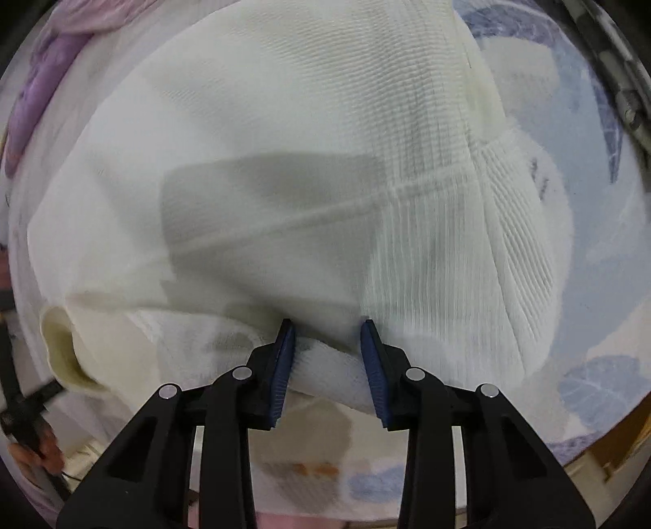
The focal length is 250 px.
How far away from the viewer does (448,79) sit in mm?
94

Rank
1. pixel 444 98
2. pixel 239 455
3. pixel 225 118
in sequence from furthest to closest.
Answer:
pixel 225 118
pixel 444 98
pixel 239 455

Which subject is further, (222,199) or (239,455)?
(222,199)

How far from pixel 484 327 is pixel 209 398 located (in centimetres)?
13.7

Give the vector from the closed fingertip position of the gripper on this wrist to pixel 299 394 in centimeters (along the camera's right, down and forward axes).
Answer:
(-1.7, 4.4, 1.2)

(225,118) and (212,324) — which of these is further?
(212,324)

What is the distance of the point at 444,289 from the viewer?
11.6cm

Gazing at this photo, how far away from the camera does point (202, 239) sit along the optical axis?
13.7cm

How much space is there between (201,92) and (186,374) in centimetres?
19.4

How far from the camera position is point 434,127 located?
10.4cm

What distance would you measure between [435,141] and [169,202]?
0.523ft

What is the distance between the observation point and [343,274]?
12.9cm

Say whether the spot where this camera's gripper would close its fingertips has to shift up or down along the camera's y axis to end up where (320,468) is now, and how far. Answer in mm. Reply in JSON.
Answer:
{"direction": "down", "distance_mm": 123}

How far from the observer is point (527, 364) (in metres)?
0.122

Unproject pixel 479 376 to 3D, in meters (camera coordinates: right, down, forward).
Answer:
(0.094, 0.068, 0.121)

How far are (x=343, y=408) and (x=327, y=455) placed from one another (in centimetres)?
5.2

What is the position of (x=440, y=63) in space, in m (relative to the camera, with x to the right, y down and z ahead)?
(0.061, -0.107, 0.090)

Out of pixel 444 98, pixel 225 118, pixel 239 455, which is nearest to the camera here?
pixel 239 455

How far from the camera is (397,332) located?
12.6 cm

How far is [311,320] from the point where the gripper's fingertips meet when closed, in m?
0.012

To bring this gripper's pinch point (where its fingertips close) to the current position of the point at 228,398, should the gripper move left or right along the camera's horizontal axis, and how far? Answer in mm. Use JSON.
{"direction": "left", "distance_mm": 30}

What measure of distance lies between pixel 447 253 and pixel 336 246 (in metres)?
0.056

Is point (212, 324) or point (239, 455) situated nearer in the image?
point (239, 455)

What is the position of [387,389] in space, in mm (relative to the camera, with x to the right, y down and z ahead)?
(20, 40, 73)

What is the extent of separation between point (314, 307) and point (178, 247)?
0.095 metres

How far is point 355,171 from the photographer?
0.381 ft

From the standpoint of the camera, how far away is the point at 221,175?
128 mm
